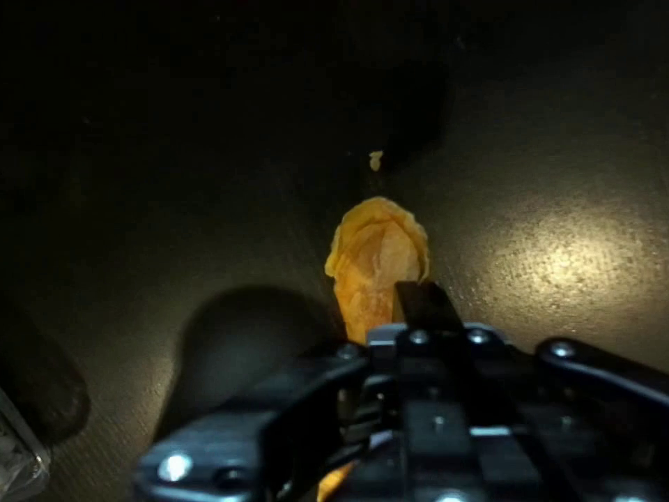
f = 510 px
Prompt: Less than 20 cm between the lens and the spot at pixel 189,363? Yes or no?
Response: no

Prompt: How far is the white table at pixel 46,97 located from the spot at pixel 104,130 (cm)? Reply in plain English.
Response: I don't see the white table anywhere in the frame.

Prompt: The spot at pixel 37,166 — depth (cm)? Reply in plain English.
Response: I'd estimate 25.2 cm.

Prompt: Could you estimate how far the small crumb at pixel 376,161 is from the camera (cm)? Reply in plain English.
Response: 23.4 cm.

